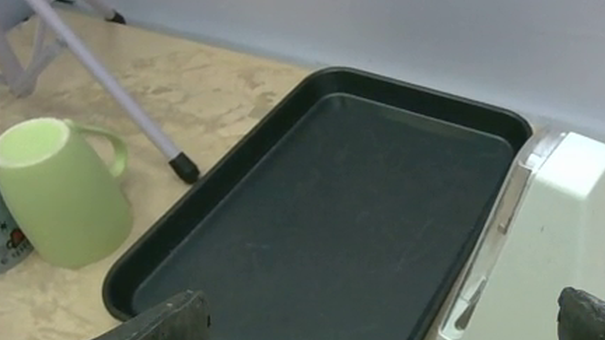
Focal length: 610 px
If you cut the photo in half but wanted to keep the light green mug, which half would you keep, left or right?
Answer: left
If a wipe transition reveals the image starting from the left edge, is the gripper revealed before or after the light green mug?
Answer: after
